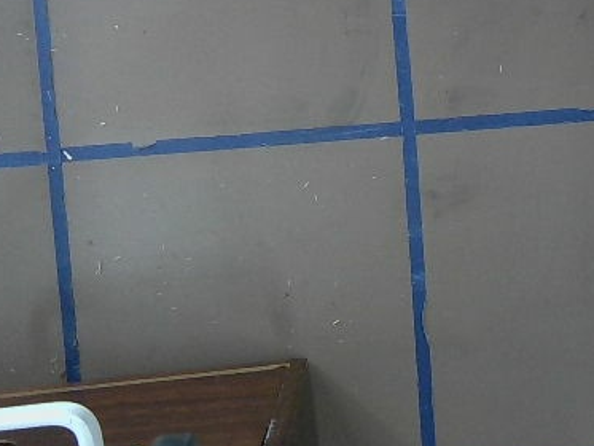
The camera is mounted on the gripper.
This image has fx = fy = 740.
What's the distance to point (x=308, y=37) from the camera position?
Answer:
501 millimetres
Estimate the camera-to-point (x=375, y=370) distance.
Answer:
523 millimetres
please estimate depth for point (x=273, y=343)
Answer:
527 millimetres
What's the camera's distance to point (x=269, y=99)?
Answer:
508 millimetres
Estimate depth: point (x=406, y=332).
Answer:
518 millimetres
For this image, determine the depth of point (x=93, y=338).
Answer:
537 millimetres
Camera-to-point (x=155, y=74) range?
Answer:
513 millimetres
